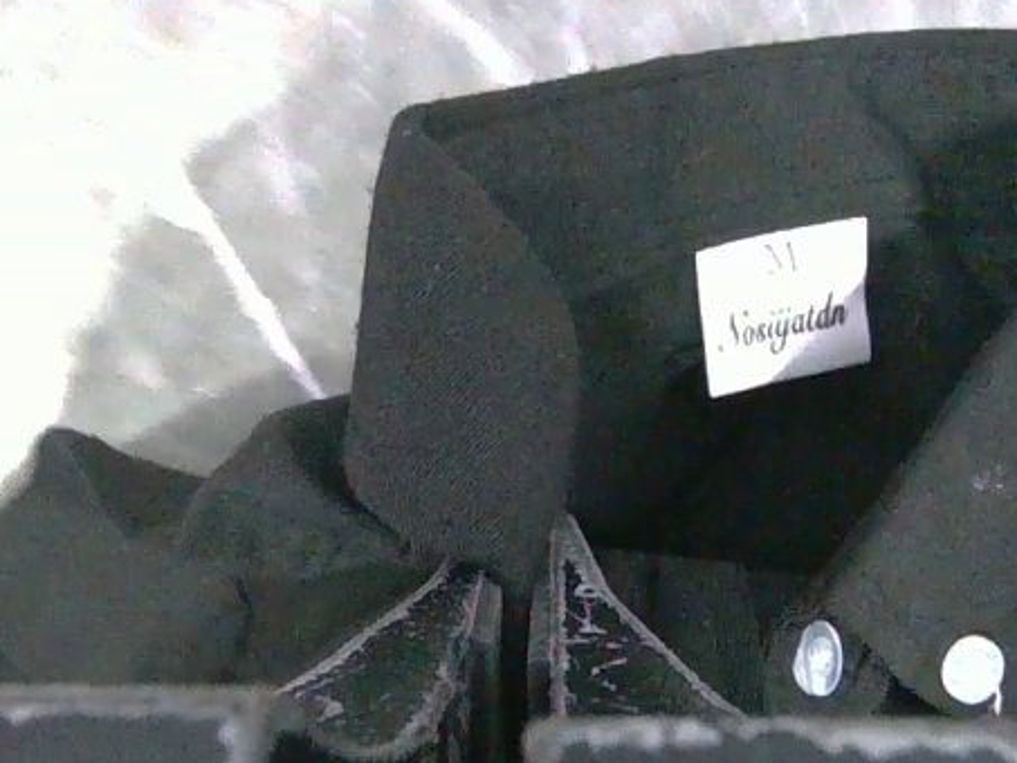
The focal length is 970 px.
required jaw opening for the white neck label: 3.1 centimetres
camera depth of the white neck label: 17.3 centimetres
